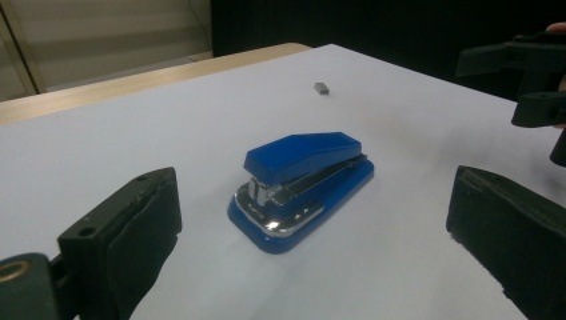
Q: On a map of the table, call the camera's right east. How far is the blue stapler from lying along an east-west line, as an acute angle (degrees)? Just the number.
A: 43
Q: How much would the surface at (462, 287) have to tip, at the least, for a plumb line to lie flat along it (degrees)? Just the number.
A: 90
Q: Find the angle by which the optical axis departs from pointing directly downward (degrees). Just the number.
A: 53
